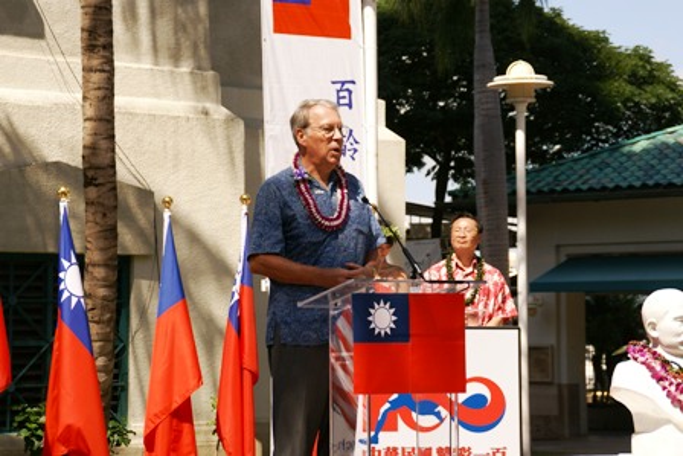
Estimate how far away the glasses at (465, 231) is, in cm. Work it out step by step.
Opposite edges: (451, 231), (480, 231)
Physical size: about 16.3 cm
Apparent size = 480 - 451 = 29 px
Focal length: about 2120 px
Depth = focal length * physical size / apparent size = 2120 * 16.3 / 29 = 1191.6 cm
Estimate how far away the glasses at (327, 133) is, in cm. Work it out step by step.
Opposite edges: (307, 129), (347, 133)
Physical size: about 15.1 cm
Apparent size = sqrt((347 - 307)^2 + (133 - 129)^2) = 40 px
Depth = focal length * physical size / apparent size = 2120 * 15.1 / 40 = 800.3 cm
